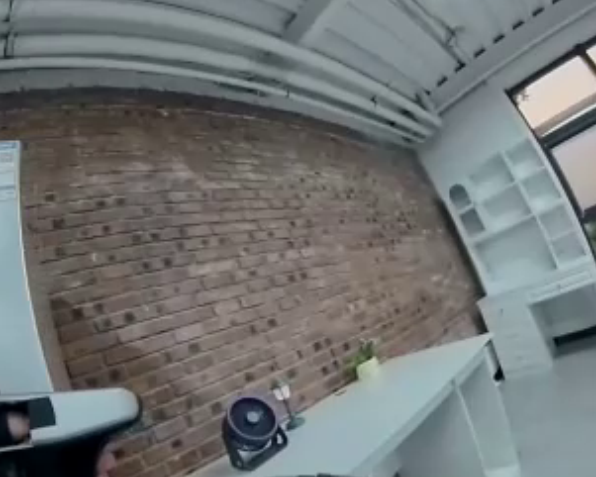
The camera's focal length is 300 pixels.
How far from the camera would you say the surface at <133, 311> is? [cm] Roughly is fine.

about 96 cm

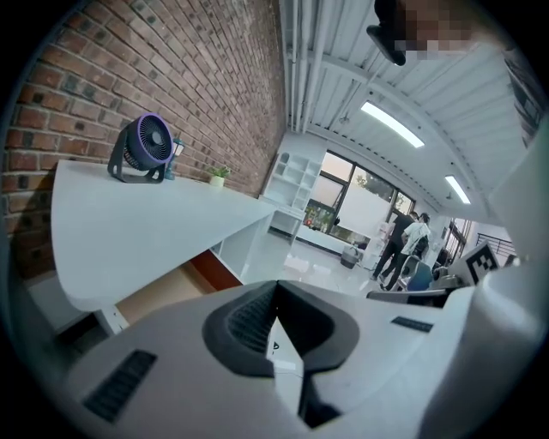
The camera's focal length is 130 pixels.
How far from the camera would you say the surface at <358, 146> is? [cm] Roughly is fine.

about 263 cm

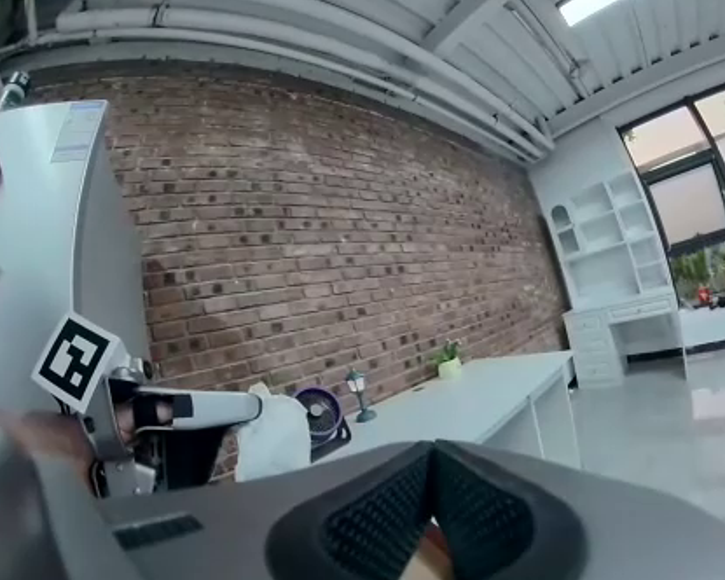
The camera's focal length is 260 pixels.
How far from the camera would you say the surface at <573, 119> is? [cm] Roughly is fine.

about 196 cm

